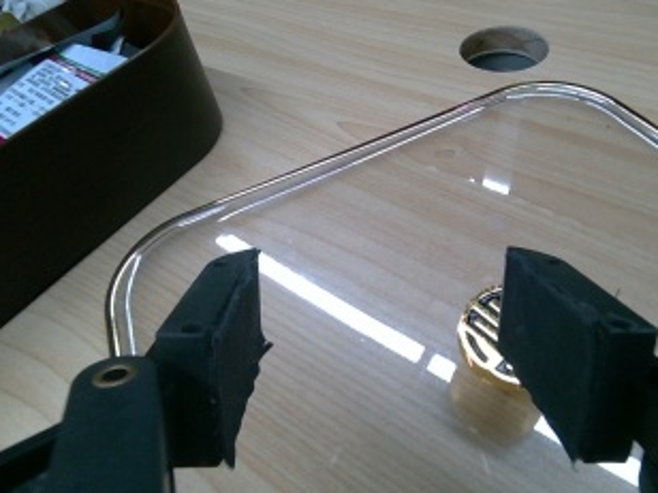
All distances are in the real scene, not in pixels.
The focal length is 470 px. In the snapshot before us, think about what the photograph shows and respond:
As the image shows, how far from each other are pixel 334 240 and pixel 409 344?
0.058 metres

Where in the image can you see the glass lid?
(486,205)

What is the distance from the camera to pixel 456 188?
0.683ft

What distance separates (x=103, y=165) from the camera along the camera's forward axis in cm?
20.6

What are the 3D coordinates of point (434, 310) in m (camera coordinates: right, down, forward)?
(0.040, 0.024, 0.173)

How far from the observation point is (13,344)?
0.195 m

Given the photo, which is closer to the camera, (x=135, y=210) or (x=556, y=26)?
(x=135, y=210)

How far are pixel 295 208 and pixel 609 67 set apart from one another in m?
0.186

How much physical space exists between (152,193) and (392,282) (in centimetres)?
13.0

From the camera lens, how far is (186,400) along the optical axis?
69 millimetres

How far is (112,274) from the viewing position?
0.211 metres

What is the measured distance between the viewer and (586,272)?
0.172 meters

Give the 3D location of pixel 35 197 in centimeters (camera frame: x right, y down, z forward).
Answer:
(-11.7, -2.0, 18.8)

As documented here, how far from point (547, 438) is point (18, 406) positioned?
0.188 meters

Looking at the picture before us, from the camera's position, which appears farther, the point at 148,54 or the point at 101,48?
the point at 101,48

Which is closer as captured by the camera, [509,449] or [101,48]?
[509,449]

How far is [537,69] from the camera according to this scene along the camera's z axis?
0.253 m

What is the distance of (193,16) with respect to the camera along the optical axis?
0.363 meters
